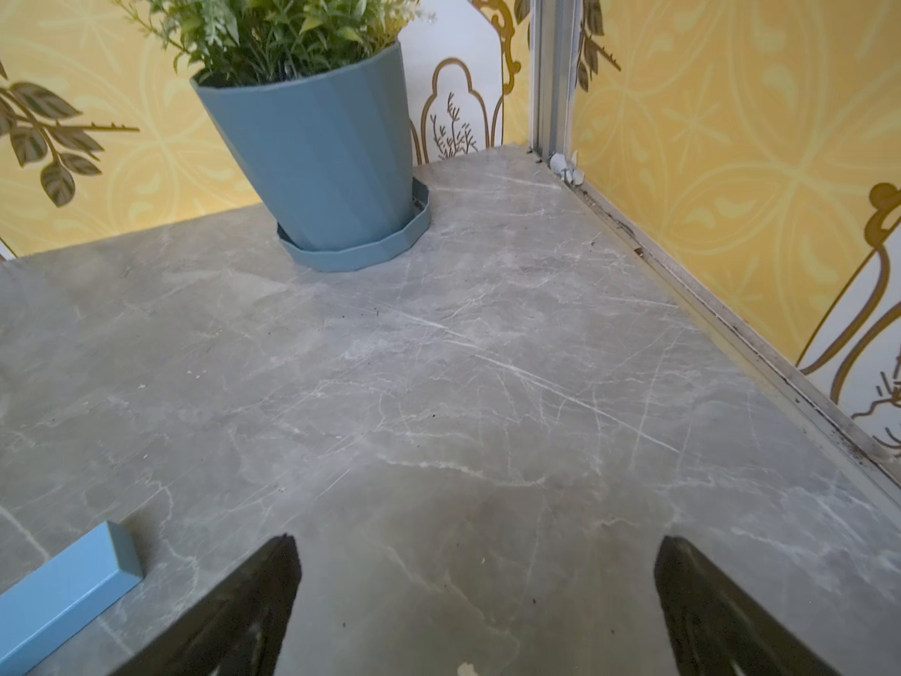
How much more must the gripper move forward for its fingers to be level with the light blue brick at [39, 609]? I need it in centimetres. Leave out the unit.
2.9
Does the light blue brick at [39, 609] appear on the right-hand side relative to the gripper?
No
